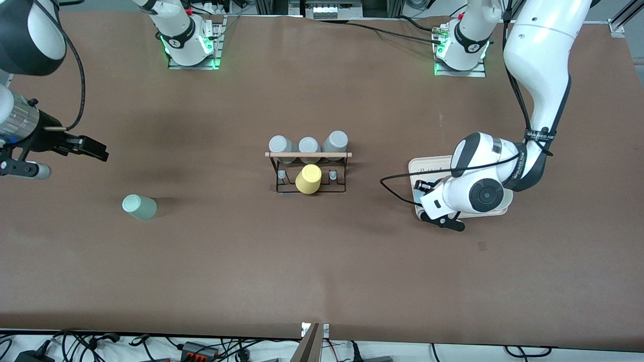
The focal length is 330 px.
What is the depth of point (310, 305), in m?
0.99
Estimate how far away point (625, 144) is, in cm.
116.5
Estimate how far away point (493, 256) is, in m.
1.03
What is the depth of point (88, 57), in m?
1.28
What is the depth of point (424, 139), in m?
1.17
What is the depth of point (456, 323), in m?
0.97
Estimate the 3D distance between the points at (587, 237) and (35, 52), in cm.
144.6
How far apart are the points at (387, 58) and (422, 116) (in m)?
0.28
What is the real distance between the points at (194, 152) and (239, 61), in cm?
40.9
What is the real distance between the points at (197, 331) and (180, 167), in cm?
53.4
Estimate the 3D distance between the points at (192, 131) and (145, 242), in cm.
41.1
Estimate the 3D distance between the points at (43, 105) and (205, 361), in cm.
109.8
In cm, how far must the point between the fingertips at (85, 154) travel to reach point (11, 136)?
20.4
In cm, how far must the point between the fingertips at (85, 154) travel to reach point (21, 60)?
31.3
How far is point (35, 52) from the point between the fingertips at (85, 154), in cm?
31.9
